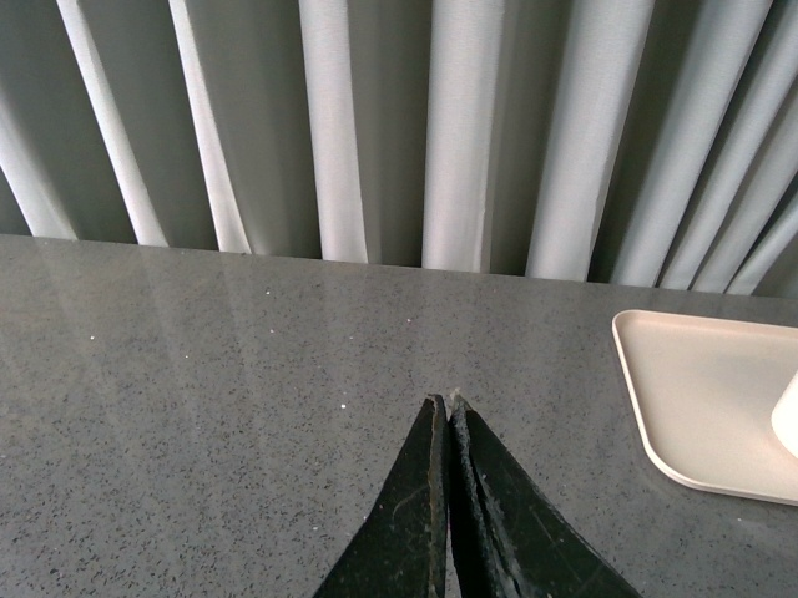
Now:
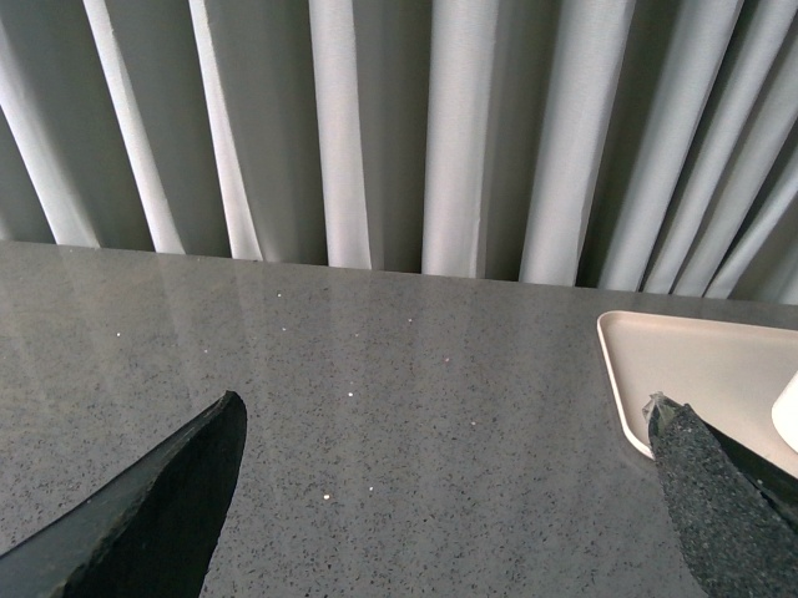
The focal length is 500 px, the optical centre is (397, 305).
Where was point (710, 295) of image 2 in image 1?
[732, 291]
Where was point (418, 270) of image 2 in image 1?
[418, 264]
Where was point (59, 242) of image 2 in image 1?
[34, 233]
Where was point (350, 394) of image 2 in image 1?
[343, 406]
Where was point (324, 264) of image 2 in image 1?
[317, 257]
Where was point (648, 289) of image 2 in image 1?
[666, 285]
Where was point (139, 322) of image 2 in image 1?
[115, 323]
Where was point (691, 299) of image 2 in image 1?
[712, 296]
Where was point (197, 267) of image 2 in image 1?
[181, 261]
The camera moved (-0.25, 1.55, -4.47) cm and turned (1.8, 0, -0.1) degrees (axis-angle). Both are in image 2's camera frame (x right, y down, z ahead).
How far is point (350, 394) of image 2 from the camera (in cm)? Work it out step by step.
Same point in image 1: (343, 406)
Lens distortion: small
Corrected for the turn = (343, 406) rotated by (-1.8, 0, 0.1) degrees = (342, 422)
Shift in y = 422 − 394 = 28 px
Pixels from centre = 422 − 305 = 117 px
Depth = (focal length × move down − pixels from centre × move ahead) / shift = (500 × 1.55 − 117 × (-4.47)) / 28 = (775 − (-522.99)) / 28 = 1297.99 / 28 = 46.4 cm
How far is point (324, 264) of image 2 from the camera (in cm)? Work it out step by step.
Same point in image 1: (317, 257)
Lens distortion: small
Corrected for the turn = (317, 257) rotated by (-1.8, 0, 0.1) degrees = (317, 273)
Shift in y = 273 − 264 = 9 px, too small to triangulate
Estimated depth ≈ 72.4 cm
